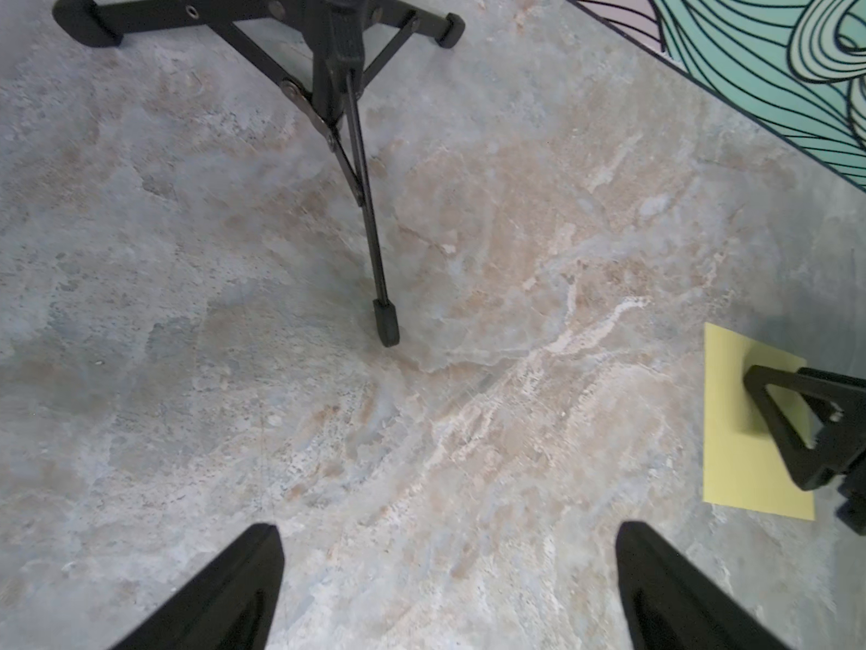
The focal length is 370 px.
[request] For alignment with the paper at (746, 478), is a left correction of the hand required? (Y/N)
[reply] N
[request] What is the projected distance from the fingertips to the paper along the approach direction? Answer in cm.
[reply] Around 13.0 centimeters
